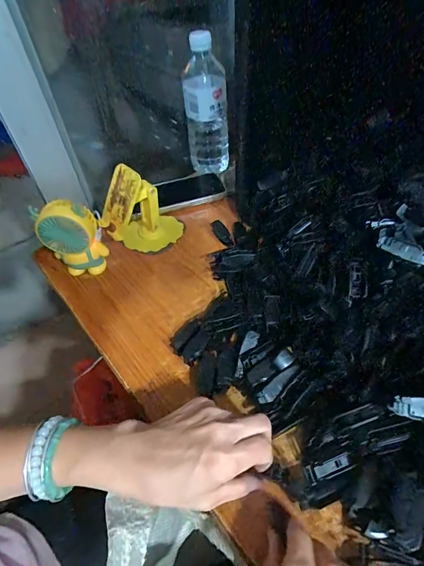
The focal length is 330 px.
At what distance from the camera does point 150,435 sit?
0.829 ft

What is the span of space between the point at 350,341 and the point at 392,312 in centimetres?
4.6

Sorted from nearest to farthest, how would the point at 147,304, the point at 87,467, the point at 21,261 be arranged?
1. the point at 87,467
2. the point at 147,304
3. the point at 21,261

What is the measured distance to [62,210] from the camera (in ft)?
1.257

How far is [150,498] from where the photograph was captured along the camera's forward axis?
0.234 m

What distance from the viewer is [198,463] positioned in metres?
0.228

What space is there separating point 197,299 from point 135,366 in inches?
4.37

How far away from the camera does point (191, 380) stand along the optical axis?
0.344 m

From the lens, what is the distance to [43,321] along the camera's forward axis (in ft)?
3.856

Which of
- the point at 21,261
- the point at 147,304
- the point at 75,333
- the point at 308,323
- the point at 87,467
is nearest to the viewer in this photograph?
the point at 87,467

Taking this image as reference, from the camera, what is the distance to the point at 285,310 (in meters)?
0.354

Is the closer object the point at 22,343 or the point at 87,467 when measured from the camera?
the point at 87,467

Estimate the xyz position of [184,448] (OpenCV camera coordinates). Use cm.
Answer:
(-2.0, 11.9, 23.7)

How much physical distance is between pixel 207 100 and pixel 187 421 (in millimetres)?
480

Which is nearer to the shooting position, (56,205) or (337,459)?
(337,459)

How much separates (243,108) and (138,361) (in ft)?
1.424

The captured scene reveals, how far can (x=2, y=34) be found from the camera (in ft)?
1.409

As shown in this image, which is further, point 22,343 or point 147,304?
point 22,343

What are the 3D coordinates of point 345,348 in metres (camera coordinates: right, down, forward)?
(0.123, 0.060, 0.303)

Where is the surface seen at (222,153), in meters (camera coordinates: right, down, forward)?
(0.019, -0.237, 0.607)

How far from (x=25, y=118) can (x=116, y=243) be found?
432 millimetres

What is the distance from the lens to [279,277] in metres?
0.379

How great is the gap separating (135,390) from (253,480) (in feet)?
0.480
